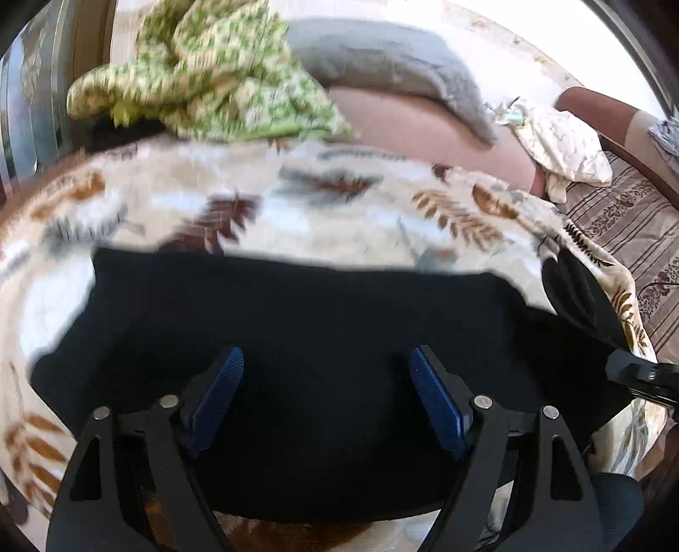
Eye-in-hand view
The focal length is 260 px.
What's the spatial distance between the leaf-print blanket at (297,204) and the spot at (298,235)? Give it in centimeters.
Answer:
5.7
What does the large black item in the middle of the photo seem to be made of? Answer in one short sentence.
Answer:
It seems to be made of soft fabric.
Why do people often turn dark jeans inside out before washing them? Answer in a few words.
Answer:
To help prevent fading
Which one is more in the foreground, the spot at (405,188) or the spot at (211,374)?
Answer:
spot at (211,374)
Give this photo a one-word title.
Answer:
Laundry
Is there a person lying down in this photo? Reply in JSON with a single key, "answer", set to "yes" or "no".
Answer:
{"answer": "no"}
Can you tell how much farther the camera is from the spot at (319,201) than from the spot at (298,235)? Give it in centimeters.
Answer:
5.4
